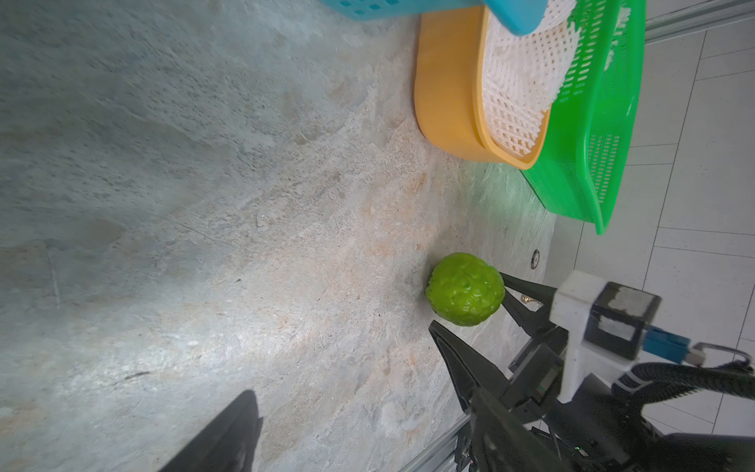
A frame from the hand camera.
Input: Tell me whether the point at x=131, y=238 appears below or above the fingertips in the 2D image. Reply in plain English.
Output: The point at x=131, y=238 appears above the fingertips in the 2D image.
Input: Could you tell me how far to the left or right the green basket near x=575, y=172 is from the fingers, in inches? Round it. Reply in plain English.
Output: The left/right gap between the gripper fingers and the green basket near x=575, y=172 measures 10 in to the right.
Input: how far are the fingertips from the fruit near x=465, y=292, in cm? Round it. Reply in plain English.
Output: Right now, the fruit near x=465, y=292 is 18 cm from the gripper tips.
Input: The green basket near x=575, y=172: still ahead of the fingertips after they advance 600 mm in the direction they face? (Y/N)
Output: N
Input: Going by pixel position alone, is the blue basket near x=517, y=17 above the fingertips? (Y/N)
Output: Y.
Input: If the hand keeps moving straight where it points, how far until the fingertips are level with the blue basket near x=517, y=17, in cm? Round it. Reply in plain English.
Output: The approach-axis offset between the TCP and the blue basket near x=517, y=17 is 8 cm.
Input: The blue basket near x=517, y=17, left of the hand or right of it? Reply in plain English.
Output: To line up with the blue basket near x=517, y=17, the gripper must shift right.
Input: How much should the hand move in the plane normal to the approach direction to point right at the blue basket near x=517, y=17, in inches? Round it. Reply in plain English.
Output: The alignment correction needed for the blue basket near x=517, y=17 in the gripper's own frame is 3 in to the right and 5 in up.
